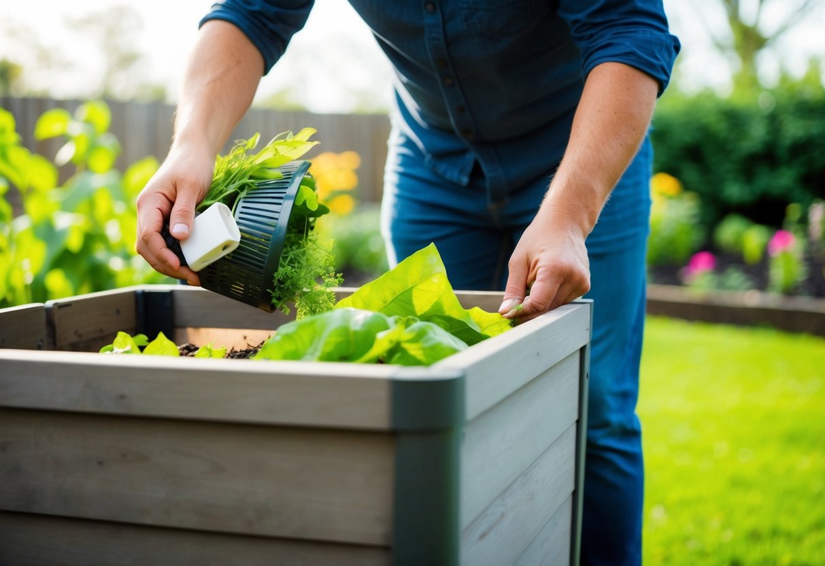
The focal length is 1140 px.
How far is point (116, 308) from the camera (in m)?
1.90
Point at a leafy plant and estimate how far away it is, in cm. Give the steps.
Location: (390, 321)
Opposite edges: (256, 356), (506, 318)
Size in pixels = √((506 - 256)² + (356 - 318)²) = 253 px
True size ≈ 30.6 cm
Distance = focal length · true size / size in pixels = 1140 · 30.6 / 253 = 137.9 cm
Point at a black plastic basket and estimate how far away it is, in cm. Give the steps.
Location: (258, 240)
Opposite edges: (231, 298), (294, 161)
Size in pixels = √((294 - 231)² + (298 - 161)²) = 151 px
True size ≈ 20.8 cm
Distance = focal length · true size / size in pixels = 1140 · 20.8 / 151 = 157.0 cm
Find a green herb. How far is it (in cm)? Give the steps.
Location: (300, 237)
Opposite edges: (249, 139), (322, 311)
Size in pixels = √((322 - 249)² + (311 - 139)²) = 187 px
True size ≈ 27.3 cm
Distance = focal length · true size / size in pixels = 1140 · 27.3 / 187 = 166.4 cm
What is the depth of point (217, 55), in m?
1.92
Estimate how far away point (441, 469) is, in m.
1.20
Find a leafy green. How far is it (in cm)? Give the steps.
Location: (360, 340)
Opposite edges: (270, 338), (466, 345)
Size in pixels = √((466 - 270)² + (345 - 338)²) = 196 px
True size ≈ 23.4 cm
Distance = focal length · true size / size in pixels = 1140 · 23.4 / 196 = 136.1 cm
